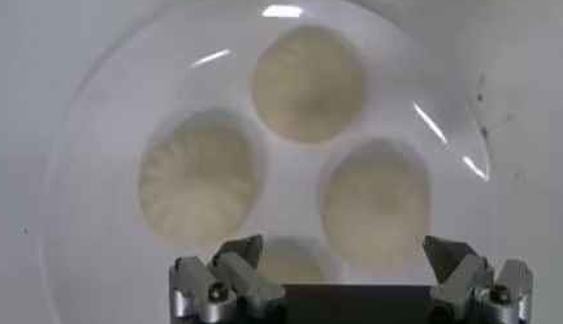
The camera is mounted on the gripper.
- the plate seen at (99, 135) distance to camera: 29 centimetres
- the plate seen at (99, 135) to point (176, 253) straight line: 9 centimetres
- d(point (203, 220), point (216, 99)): 8 centimetres
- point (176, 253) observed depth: 30 centimetres
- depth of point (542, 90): 31 centimetres
